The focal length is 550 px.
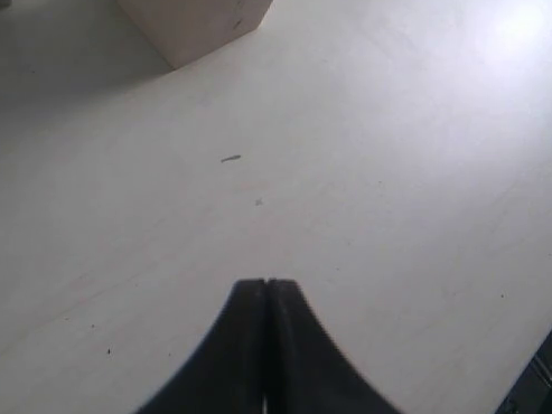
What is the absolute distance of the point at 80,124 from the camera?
1.013 ft

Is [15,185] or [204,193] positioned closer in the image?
[15,185]

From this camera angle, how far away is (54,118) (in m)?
0.30

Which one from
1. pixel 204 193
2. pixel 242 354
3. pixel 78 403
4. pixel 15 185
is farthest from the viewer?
pixel 204 193

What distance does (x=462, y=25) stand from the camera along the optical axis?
0.47 m

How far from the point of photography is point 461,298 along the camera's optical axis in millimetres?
367

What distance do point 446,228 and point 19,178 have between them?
0.27 meters

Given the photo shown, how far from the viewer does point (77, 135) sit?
30.6 centimetres

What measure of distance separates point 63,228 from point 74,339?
0.185 ft

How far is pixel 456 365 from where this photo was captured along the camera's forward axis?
34.6cm

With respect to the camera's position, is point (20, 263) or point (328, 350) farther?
point (20, 263)

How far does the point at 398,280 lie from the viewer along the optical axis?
0.35m

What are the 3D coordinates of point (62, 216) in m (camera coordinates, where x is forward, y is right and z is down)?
(0.287, -0.111, 0.005)

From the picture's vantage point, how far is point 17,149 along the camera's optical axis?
29.1 centimetres

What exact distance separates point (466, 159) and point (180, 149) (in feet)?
0.71

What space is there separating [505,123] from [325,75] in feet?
0.53

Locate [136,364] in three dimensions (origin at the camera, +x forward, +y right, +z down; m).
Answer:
(0.276, -0.069, 0.077)

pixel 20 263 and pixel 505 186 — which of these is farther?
pixel 505 186

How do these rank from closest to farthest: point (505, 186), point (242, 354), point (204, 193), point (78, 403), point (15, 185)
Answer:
point (242, 354) → point (78, 403) → point (15, 185) → point (204, 193) → point (505, 186)

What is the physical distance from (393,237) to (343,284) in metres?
0.05

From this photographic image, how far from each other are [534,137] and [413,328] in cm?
21.3

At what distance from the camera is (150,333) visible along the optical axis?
0.929ft

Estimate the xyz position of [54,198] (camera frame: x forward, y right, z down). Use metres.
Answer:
(0.289, -0.116, -0.005)
